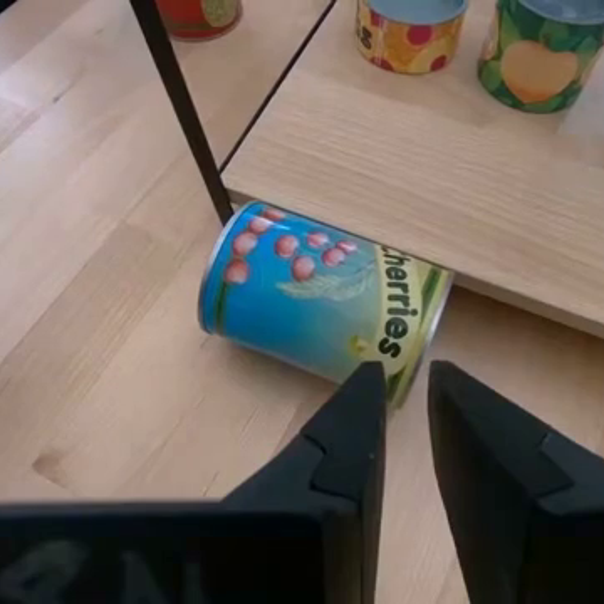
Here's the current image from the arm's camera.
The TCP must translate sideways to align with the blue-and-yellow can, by 3 cm to the left.
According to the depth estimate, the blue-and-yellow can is 22 cm from the camera.
